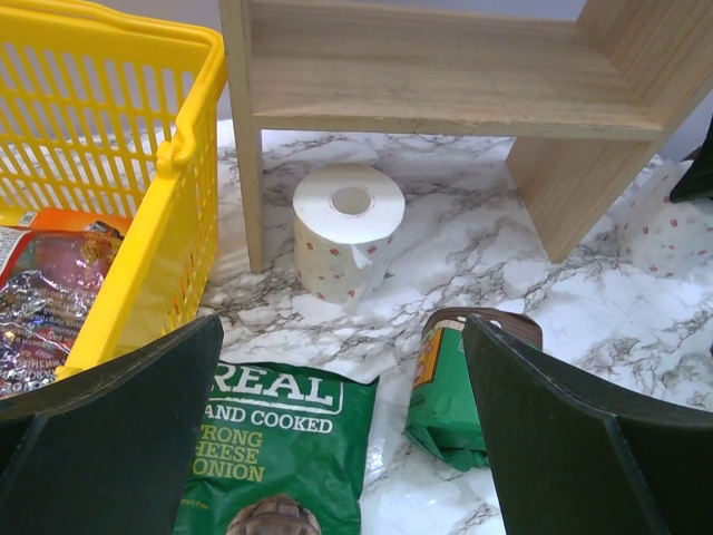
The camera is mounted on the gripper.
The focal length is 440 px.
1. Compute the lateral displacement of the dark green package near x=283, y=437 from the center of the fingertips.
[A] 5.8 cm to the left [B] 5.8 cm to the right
A
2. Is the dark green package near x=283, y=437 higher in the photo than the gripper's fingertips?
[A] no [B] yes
A
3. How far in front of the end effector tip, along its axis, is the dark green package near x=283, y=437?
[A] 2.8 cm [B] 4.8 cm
B
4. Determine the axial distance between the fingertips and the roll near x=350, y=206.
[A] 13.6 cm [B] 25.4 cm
B
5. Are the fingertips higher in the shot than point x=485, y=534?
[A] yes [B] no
A
